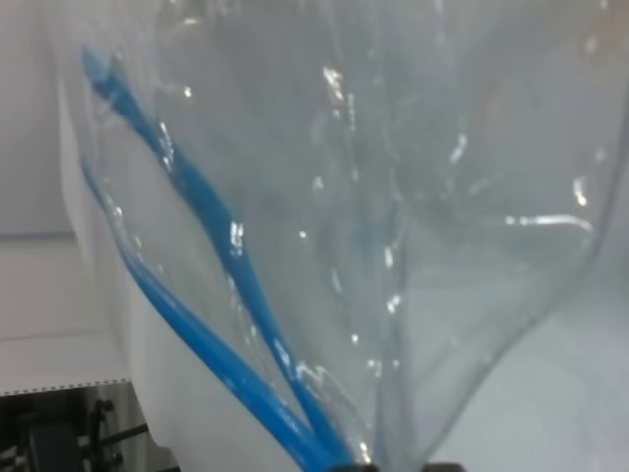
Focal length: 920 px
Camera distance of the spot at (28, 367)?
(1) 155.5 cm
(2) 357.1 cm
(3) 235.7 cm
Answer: (1) 155.5 cm
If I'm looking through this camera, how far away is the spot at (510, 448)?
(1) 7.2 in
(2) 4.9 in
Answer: (1) 7.2 in
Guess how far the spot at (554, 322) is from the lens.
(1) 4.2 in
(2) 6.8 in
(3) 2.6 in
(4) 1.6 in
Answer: (2) 6.8 in
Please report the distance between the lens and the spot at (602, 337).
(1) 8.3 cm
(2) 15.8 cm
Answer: (2) 15.8 cm
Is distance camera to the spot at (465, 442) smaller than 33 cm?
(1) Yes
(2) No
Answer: (1) Yes
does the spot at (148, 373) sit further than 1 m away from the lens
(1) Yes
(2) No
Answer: (2) No
